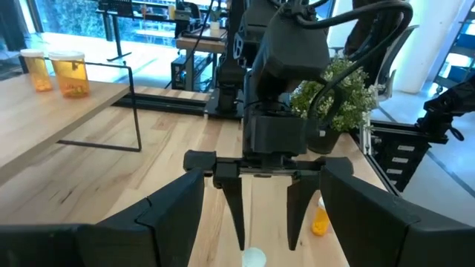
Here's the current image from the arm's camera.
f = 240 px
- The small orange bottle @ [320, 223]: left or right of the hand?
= right
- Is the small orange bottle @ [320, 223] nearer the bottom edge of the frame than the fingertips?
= yes
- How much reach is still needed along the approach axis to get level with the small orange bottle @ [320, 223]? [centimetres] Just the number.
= 20.2
